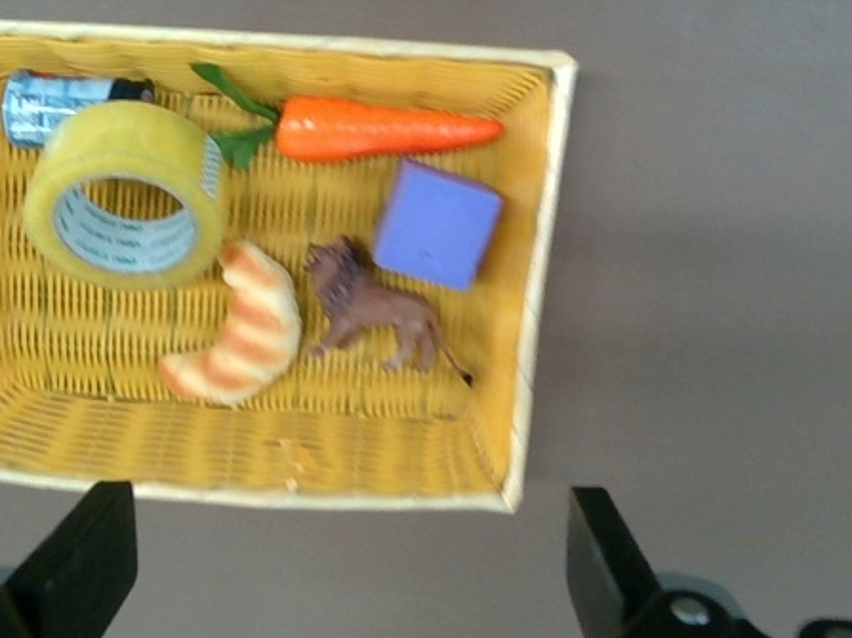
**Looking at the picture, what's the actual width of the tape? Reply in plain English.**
For the tape, the width is 10.5 centimeters.

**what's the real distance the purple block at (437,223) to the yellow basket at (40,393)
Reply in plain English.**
The actual distance between the purple block at (437,223) and the yellow basket at (40,393) is close to 30.1 centimeters.

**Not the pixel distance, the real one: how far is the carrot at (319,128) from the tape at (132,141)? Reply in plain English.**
The straight-line distance between the carrot at (319,128) and the tape at (132,141) is 11.0 centimeters.

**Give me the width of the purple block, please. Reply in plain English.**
Side to side, the width of the purple block is about 6.4 centimeters.

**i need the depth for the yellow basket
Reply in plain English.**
The distance between the camera and the yellow basket comes out to 50.5 centimeters.

